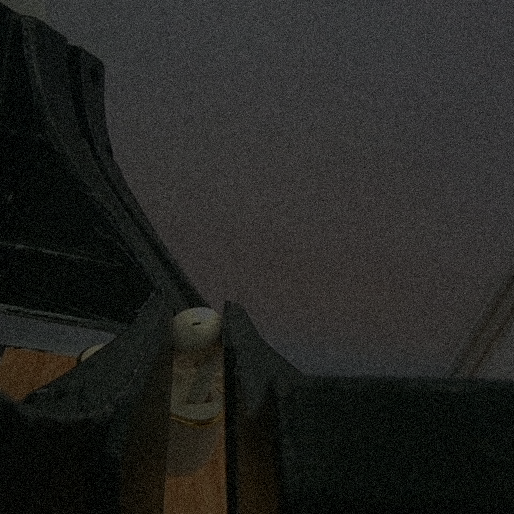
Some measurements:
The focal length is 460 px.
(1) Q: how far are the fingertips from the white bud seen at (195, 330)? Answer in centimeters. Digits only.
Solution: 1.3
